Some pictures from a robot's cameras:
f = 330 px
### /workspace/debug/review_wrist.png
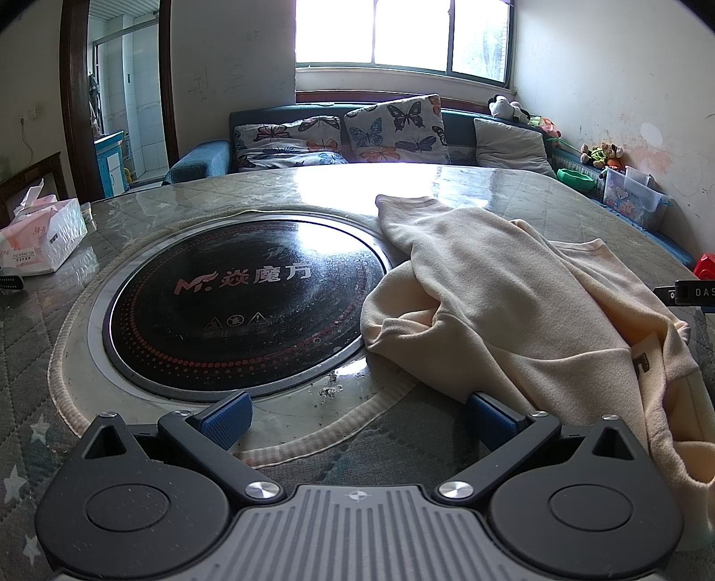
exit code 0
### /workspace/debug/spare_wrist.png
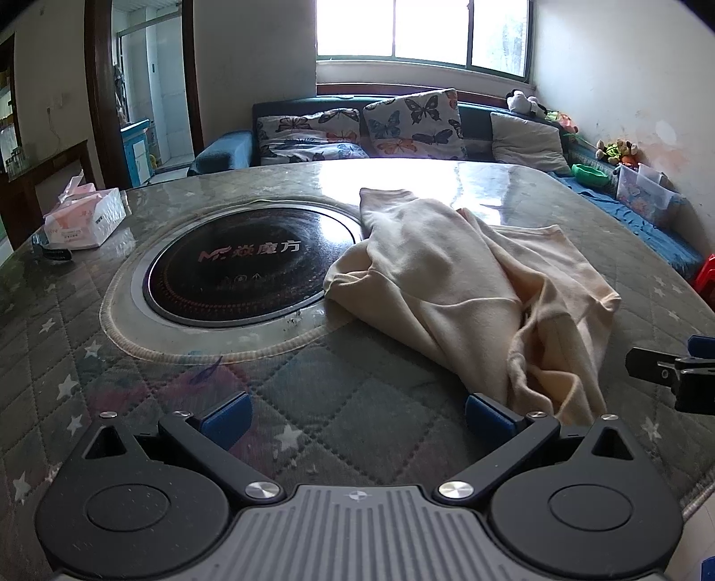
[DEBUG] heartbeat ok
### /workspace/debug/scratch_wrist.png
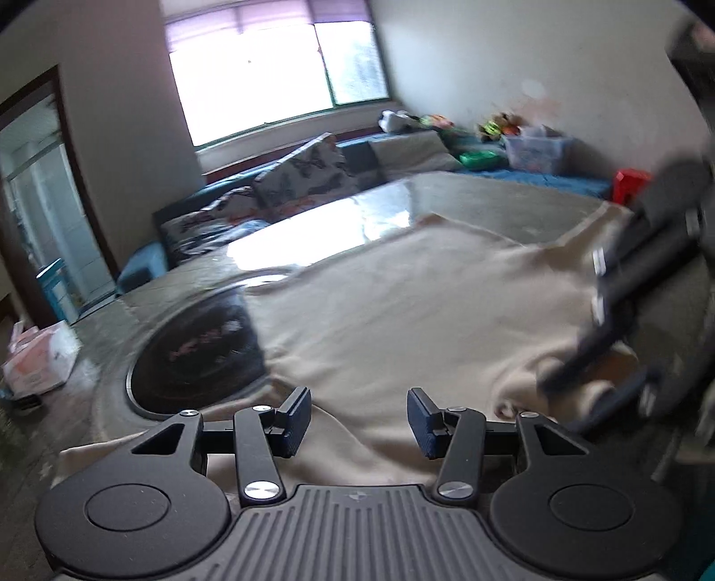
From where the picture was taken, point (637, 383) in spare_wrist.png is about 0.2 m away.
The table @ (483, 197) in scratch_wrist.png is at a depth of 0.5 m.
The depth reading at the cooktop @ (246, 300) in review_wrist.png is 0.2 m.
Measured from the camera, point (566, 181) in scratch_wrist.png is 1.5 m away.
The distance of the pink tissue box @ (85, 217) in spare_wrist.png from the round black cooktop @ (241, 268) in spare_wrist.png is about 0.3 m.
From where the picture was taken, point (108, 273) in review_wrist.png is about 0.3 m away.
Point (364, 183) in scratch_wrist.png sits 2.2 m from the camera.
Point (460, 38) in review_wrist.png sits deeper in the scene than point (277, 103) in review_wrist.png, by 0.4 m.
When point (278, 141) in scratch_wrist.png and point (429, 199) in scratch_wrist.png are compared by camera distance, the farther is point (278, 141) in scratch_wrist.png.
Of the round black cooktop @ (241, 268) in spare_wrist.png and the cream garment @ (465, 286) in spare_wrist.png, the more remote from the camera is the round black cooktop.
